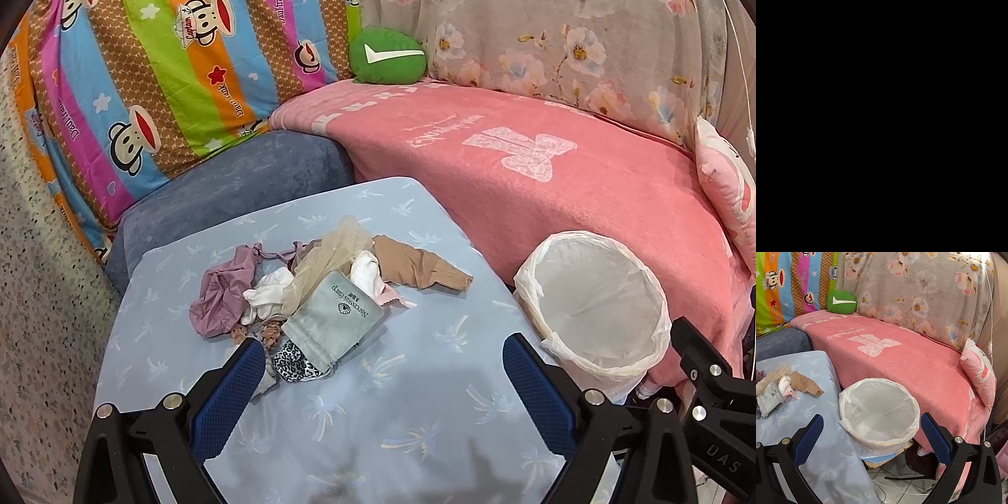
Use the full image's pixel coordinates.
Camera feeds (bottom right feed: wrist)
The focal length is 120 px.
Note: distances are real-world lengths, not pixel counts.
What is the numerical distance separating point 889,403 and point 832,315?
3.357 feet

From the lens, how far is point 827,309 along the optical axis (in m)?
1.104

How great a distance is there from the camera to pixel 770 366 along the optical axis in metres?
0.378

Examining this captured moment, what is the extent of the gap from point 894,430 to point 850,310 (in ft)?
4.110

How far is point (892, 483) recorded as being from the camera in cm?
67.0

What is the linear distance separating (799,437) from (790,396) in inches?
13.18

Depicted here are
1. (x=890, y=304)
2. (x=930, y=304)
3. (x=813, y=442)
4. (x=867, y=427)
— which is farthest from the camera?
(x=890, y=304)

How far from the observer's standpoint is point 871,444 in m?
0.250

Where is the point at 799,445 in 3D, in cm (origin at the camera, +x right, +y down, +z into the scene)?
(-5.6, 4.7, 5.9)

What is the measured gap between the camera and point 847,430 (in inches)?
10.44

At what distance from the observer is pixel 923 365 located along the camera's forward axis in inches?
21.38

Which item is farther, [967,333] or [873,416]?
[967,333]

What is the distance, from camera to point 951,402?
39.2 centimetres

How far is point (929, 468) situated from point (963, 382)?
0.465m

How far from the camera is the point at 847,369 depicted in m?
0.564

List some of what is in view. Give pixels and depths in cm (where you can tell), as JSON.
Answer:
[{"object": "white bag", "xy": [879, 412], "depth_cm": 51.9}, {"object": "pink pillow", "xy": [978, 372]}]

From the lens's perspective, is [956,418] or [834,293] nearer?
[956,418]

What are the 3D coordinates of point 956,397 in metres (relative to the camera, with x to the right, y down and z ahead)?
(0.308, 0.077, 0.419)
